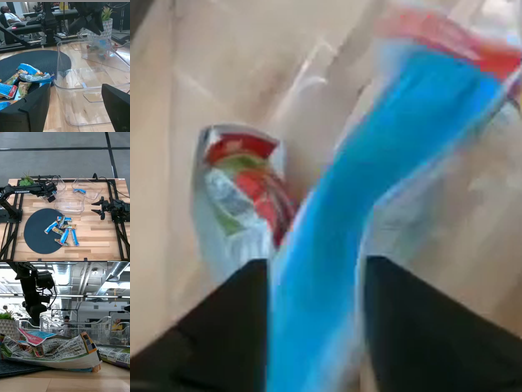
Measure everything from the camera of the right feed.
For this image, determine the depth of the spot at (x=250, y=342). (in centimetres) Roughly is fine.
8 cm
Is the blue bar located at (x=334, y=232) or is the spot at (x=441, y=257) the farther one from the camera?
the spot at (x=441, y=257)
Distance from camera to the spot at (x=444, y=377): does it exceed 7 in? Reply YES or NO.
NO
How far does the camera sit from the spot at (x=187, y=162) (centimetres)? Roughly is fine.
25 cm
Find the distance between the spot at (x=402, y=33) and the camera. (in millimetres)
219 mm
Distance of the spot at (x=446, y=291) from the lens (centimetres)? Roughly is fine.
21 cm
